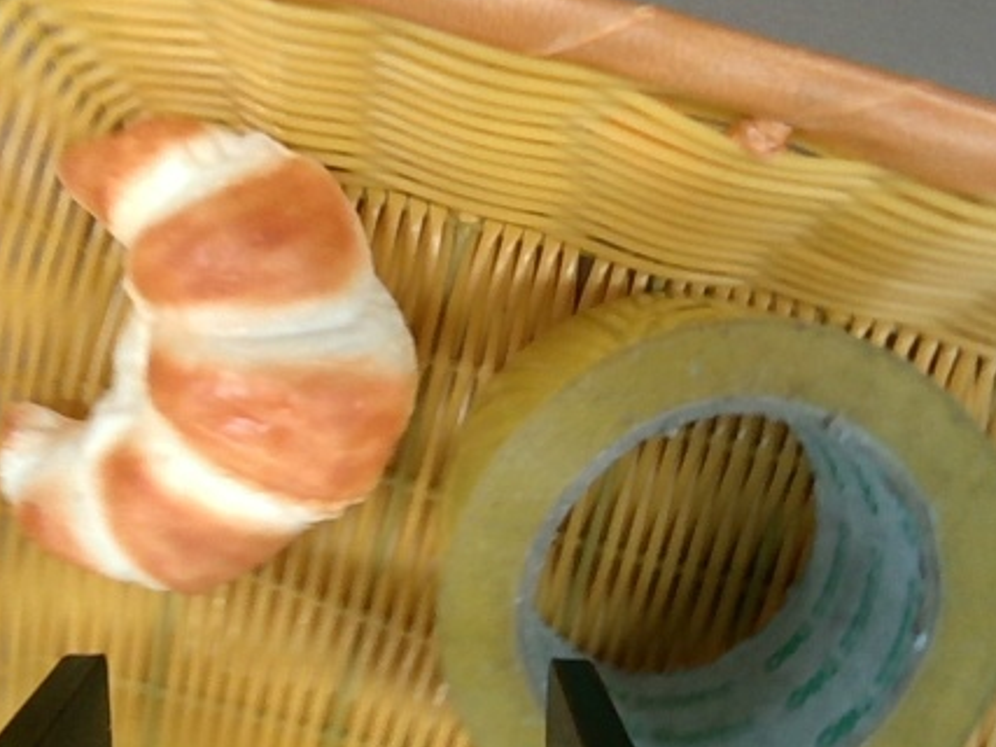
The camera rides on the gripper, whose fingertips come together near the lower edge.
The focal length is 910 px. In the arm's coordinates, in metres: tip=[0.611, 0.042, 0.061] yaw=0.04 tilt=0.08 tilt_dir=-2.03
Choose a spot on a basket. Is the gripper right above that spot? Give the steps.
Basket: pixel (549, 150)
Spot straight below the gripper: (350, 596)
Gap right in the image ≈ 0.044 m
Gap up in the image ≈ 0.104 m
Image right, in the arm's axes = (cos(yaw), sin(yaw)) = (cos(0.04), sin(0.04)) = (0.999, 0.040)
Image up, in the arm's axes = (-sin(yaw), cos(yaw)) = (-0.040, 0.999)
Move = gap right × image right + gap up × image up = 0.044 × (0.999, 0.040) + 0.104 × (-0.040, 0.999) = (0.040, 0.106) m
Target = tip + move = (0.611, 0.042) + (0.040, 0.106) = (0.651, 0.148) m
Length of the move = √(0.040² + 0.106²) = 0.113 m
Lined up (within 0.02 m)? 0.113 ≥ 0.02, so no
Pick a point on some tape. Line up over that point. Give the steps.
Tape: pixel (859, 689)
Spot straight below the gripper: (350, 596)
Gap right in the image ≈ 0.108 m
Gap up in the image ≈ -0.006 m
Image right, in the arm's axes = (cos(yaw), sin(yaw)) = (cos(0.04), sin(0.04)) = (0.999, 0.040)
Image up, in the arm's axes = (-sin(yaw), cos(yaw)) = (-0.040, 0.999)
Move = gap right × image right + gap up × image up = 0.108 × (0.999, 0.040) + (-0.006) × (-0.040, 0.999) = (0.108, -0.002) m
Target = tip + move = (0.611, 0.042) + (0.108, -0.002) = (0.719, 0.040) m
Length of the move = √(0.108² + (-0.002)²) = 0.108 m
Lined up to begin with (within 0.02 m)? 0.108 ≥ 0.02, so no
